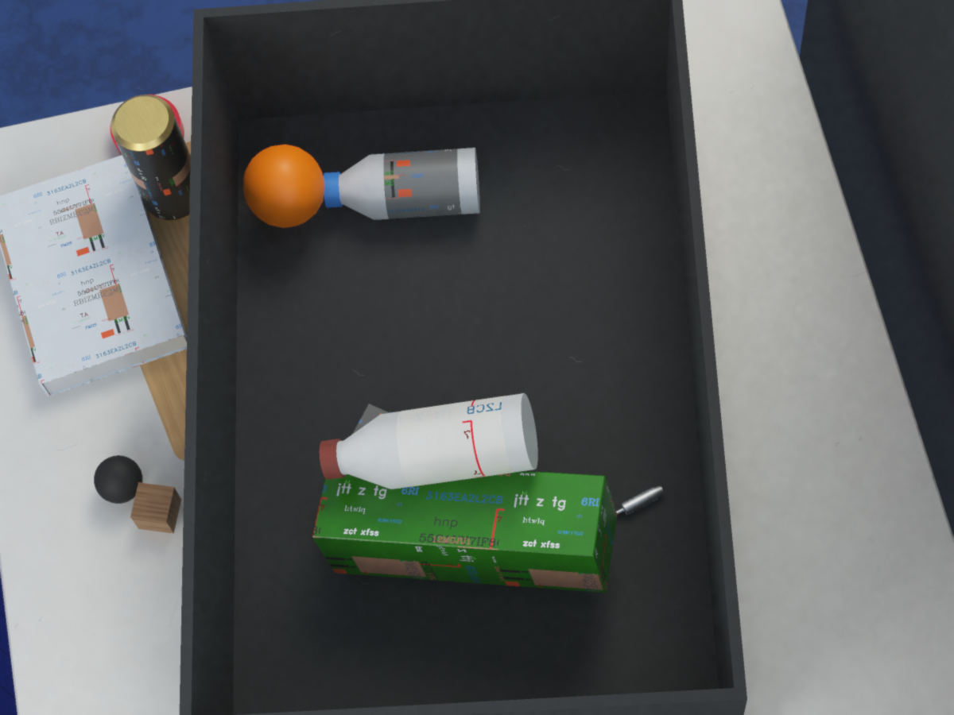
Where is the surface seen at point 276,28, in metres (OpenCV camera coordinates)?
(-0.167, -0.273, 1.698)

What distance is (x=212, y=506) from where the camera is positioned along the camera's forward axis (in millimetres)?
1581

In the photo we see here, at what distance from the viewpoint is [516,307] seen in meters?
1.739

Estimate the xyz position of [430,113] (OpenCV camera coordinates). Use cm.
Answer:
(-4.1, -21.8, 182.0)

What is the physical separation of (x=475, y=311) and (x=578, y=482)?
9.65 inches

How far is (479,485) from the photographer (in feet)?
5.139

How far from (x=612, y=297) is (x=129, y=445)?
426 millimetres

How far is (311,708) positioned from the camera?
161.3 cm

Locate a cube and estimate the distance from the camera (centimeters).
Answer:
[156,508], 165.9 centimeters

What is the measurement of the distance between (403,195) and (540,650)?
404mm

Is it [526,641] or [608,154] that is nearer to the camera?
[526,641]

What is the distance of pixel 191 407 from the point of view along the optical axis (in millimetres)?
1540

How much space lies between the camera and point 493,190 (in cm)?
178.5

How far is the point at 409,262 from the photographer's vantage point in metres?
1.763

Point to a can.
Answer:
(154, 154)

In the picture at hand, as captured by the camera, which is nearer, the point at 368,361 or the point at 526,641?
the point at 526,641

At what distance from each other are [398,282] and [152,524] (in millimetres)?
296

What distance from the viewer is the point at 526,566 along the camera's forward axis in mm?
1556
